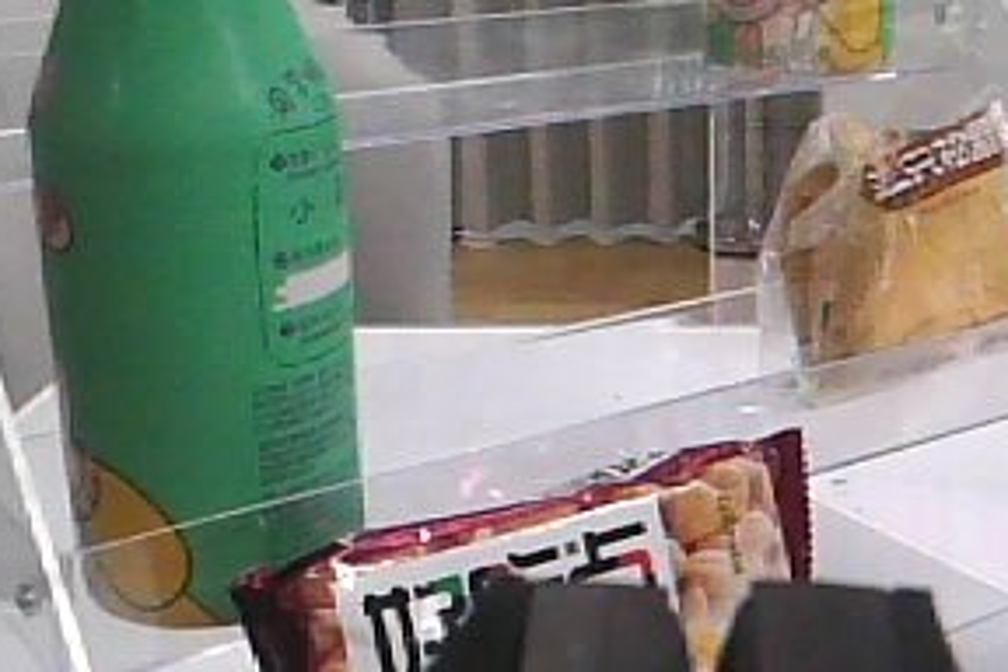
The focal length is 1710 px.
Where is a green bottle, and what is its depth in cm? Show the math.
Pixel: (183, 113)
Endpoints: (32, 149), (339, 127)
Size in the image = √((339 - 32)² + (149 - 127)²) = 308 px
True size ≈ 6.3 cm
Distance = focal length · true size / size in the image = 1710 · 6.3 / 308 = 35.0 cm
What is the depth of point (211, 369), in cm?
36.7
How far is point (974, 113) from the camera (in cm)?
51.7
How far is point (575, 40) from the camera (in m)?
0.494
